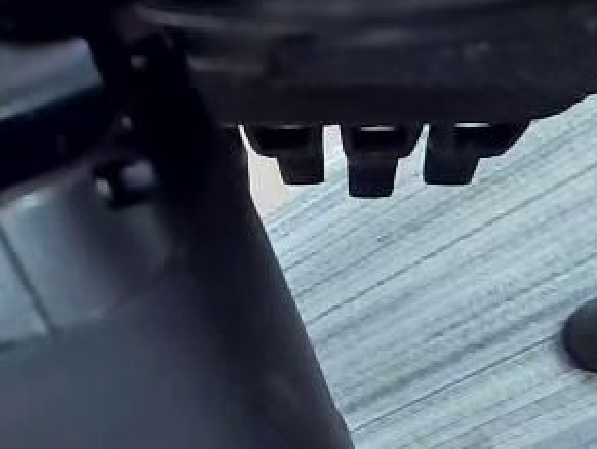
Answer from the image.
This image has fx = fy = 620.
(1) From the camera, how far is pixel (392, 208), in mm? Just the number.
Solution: 643
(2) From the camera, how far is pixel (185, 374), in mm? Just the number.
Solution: 54
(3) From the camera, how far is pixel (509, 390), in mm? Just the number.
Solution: 569
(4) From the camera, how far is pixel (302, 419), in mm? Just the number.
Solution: 64
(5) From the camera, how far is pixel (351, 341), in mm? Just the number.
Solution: 633
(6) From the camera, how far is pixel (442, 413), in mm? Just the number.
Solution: 587
